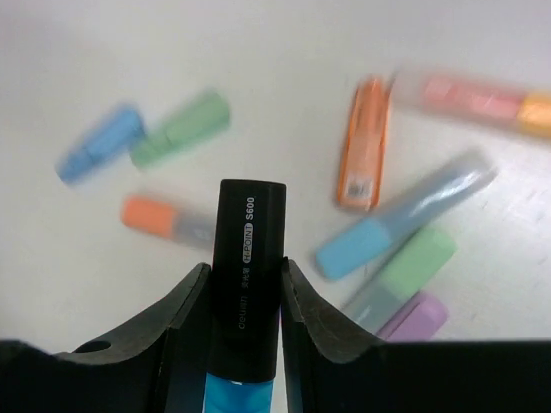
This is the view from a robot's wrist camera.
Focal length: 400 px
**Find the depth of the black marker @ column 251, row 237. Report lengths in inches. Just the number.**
5.2

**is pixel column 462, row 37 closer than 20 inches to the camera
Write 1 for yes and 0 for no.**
1

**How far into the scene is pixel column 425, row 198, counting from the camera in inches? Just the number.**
9.6

